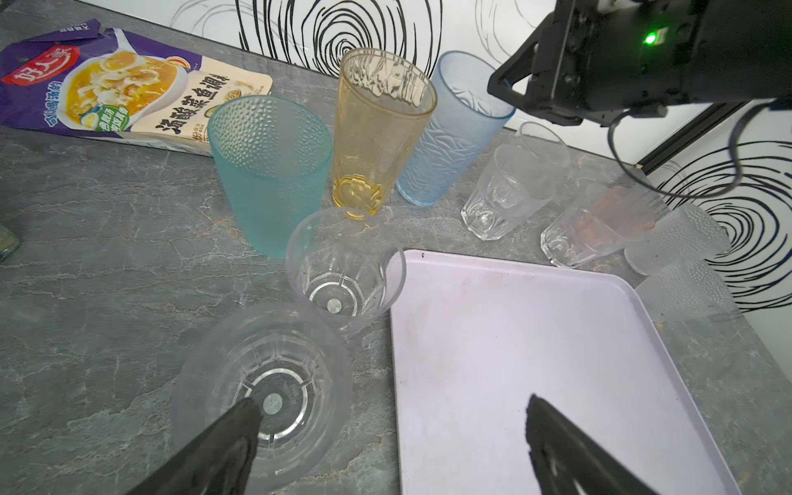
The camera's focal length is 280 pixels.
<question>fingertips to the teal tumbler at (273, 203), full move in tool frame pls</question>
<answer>8.4cm left; 2.7cm up; 12.6cm forward.</answer>
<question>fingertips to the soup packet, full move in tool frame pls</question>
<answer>30.4cm left; 10.4cm up; 25.6cm forward.</answer>
